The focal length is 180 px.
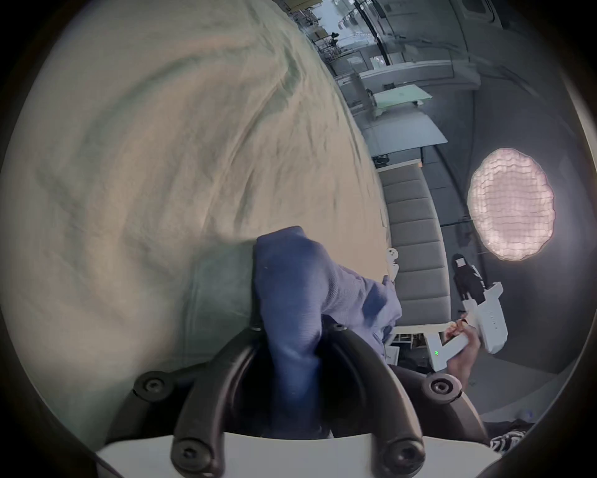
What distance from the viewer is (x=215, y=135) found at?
13.3 cm

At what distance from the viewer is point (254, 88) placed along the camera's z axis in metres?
0.183

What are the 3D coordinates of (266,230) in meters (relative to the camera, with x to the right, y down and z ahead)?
(-0.032, -0.009, 0.174)

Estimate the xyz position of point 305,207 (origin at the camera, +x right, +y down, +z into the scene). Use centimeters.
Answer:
(1.0, -4.4, 23.8)

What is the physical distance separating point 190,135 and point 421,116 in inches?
153.53

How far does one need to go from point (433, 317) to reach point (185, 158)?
1.083m

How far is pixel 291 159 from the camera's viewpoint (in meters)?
0.231

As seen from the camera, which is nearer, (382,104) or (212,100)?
(212,100)

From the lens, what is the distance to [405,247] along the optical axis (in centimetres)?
90.1

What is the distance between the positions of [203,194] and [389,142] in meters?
3.232

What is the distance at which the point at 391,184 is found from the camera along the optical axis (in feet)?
3.528

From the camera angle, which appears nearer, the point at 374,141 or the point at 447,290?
the point at 447,290

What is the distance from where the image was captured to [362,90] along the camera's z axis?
226.2 centimetres

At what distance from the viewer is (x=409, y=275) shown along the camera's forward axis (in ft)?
2.751

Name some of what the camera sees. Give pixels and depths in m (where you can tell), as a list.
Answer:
- bed sheet (161,162): 0.092 m
- blue shirt (297,291)

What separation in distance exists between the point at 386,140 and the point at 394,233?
2412 millimetres

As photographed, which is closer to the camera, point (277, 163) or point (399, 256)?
point (277, 163)

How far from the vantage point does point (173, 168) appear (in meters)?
0.101
